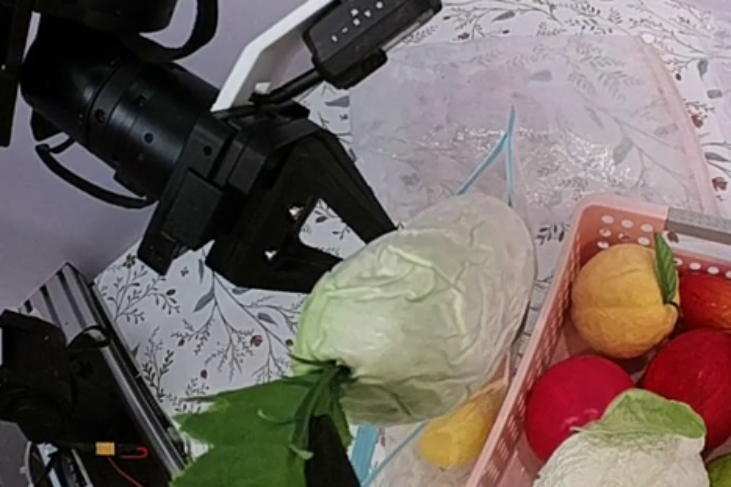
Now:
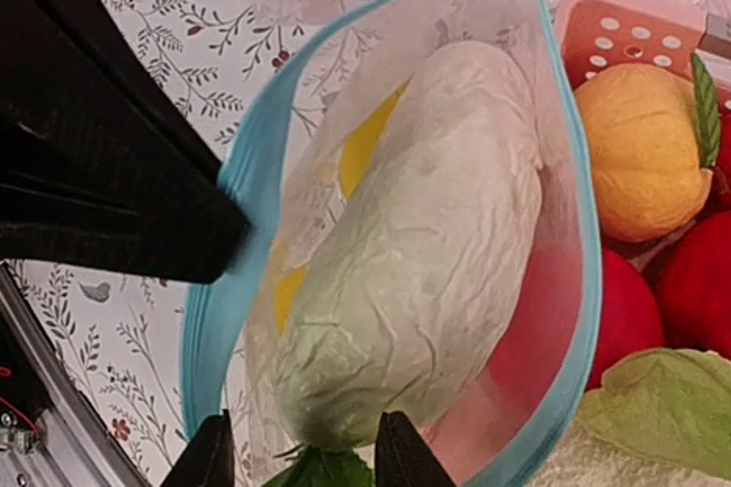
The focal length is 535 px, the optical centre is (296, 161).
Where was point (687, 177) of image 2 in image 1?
[654, 308]
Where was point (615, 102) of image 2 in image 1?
[608, 267]
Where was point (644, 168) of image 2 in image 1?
[624, 304]
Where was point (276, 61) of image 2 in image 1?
hidden
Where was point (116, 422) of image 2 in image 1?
out of view
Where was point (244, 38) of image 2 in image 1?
hidden
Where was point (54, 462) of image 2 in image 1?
out of view
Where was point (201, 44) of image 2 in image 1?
[327, 229]
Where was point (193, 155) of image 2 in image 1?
moved
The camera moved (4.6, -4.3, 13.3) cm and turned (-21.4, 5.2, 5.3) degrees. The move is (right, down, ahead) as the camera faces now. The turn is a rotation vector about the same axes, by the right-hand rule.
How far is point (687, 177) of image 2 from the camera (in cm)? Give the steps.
In image 1: (654, 308)
Lens distortion: too large to triangulate
Depth by eye ≈ 16.8 cm
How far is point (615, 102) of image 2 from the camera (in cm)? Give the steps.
In image 1: (608, 267)
Lens distortion: too large to triangulate
Depth by eye ≈ 18.4 cm
